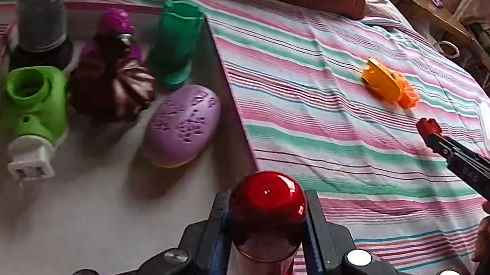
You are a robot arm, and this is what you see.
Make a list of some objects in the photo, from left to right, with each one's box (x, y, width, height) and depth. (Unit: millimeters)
brown swirled object: [69, 35, 86, 87]; 178 mm
purple oval soap: [142, 84, 79, 83]; 191 mm
teal plastic cup: [147, 0, 57, 90]; 251 mm
orange plastic toy: [362, 58, 58, 51]; 402 mm

